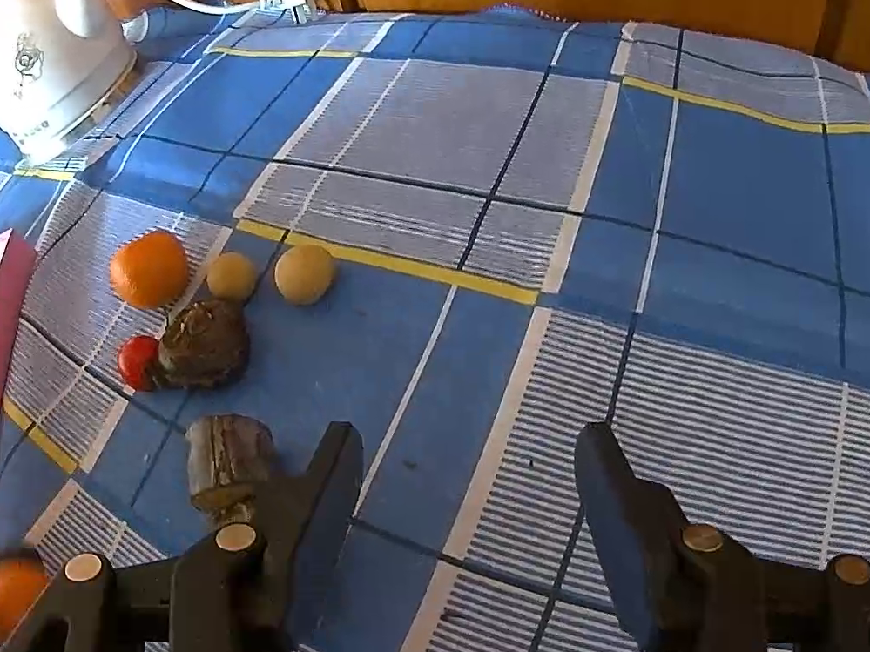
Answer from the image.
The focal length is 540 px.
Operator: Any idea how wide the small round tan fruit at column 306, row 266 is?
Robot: 2.8 cm.
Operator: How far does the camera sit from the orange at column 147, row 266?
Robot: 22.3 cm.
